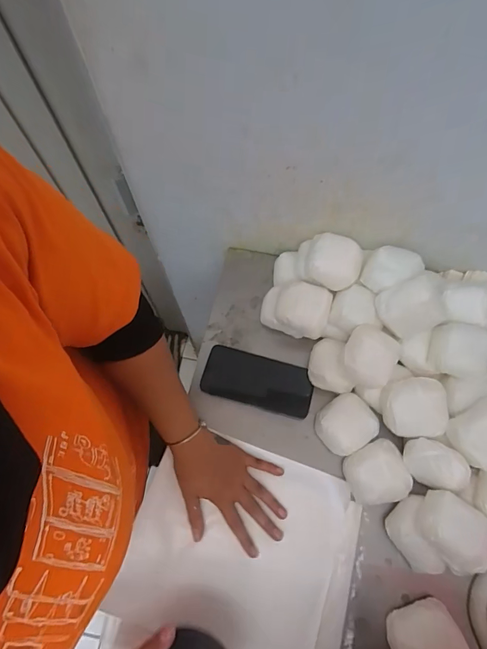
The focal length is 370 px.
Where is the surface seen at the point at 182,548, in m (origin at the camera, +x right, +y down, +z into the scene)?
(-0.080, 0.297, 0.485)

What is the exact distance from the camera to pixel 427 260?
1.931ft

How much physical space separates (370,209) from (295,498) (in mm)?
423

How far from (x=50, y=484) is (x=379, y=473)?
1.352 feet

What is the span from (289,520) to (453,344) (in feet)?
1.075

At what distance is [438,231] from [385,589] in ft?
1.625

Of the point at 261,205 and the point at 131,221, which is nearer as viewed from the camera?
the point at 261,205

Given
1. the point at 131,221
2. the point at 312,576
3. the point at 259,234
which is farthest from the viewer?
the point at 131,221

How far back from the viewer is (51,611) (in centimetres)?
22.2

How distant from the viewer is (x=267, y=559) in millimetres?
486

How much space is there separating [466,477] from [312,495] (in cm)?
19.6

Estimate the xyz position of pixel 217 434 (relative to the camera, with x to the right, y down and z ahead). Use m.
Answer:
(-0.038, 0.159, 0.529)

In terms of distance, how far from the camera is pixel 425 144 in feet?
1.355

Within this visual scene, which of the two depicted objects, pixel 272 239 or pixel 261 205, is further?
pixel 272 239

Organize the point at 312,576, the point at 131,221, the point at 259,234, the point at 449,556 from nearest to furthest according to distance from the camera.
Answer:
1. the point at 449,556
2. the point at 312,576
3. the point at 259,234
4. the point at 131,221

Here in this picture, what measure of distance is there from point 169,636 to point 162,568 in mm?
87

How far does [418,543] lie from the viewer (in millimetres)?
459

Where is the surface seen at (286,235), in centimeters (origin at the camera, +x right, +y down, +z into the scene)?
(7.1, -14.7, 60.1)

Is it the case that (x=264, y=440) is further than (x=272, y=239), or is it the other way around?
(x=272, y=239)

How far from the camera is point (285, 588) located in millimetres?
469

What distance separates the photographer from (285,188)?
515mm

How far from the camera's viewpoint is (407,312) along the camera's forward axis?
49.2 cm

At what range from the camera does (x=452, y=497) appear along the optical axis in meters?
0.462
